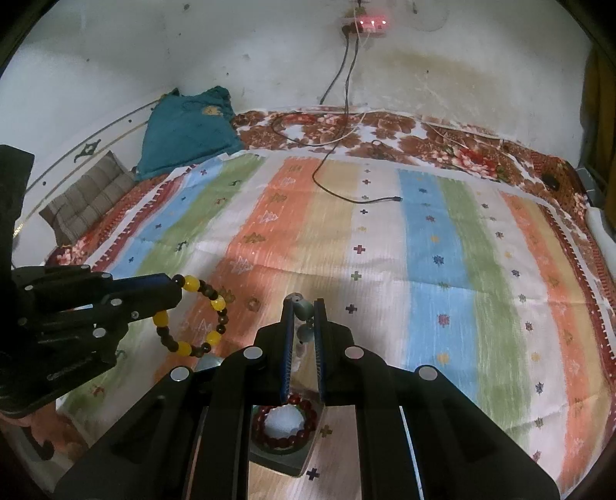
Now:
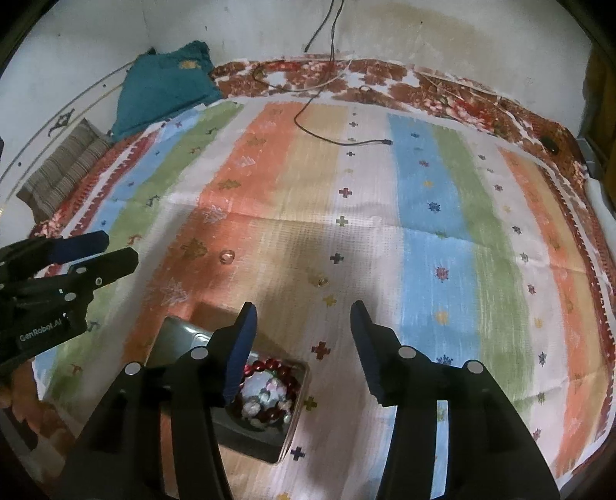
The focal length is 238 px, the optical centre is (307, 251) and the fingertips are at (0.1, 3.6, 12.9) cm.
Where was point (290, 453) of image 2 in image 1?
[306, 474]
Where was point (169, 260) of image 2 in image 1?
[200, 303]
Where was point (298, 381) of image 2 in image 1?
[317, 413]
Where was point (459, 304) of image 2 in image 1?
[459, 346]
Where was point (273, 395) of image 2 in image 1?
[294, 425]
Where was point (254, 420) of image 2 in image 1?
[275, 446]
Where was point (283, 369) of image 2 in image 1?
[304, 403]
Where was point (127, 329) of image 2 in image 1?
[158, 360]
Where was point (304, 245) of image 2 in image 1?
[323, 297]
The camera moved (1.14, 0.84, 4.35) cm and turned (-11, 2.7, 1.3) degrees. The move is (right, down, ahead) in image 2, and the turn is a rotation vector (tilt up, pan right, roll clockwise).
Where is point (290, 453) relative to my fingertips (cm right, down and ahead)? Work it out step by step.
In image 1: (306, 474)
Lens distortion: too large to triangulate
Estimated depth ~ 16.5 cm
Right of the camera ~ -1.7 cm
Down from the camera ~ 19.3 cm
Offset = (right, down, depth) - fingertips = (-1.7, 19.3, 16.5) - (0.1, 3.6, 12.9) = (-1.8, 15.7, 3.6) cm
Would the fingertips close on that exact spot? no
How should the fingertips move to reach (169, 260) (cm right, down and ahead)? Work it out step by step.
In image 1: (200, 303)
Lens distortion: too large to triangulate
Estimated depth ~ 28.7 cm
Right of the camera ~ -19.0 cm
Down from the camera ~ 1.2 cm
Offset = (right, down, depth) - fingertips = (-19.0, 1.2, 28.7) - (0.1, 3.6, 12.9) = (-19.1, -2.4, 15.8) cm
Would the fingertips close on that exact spot? no
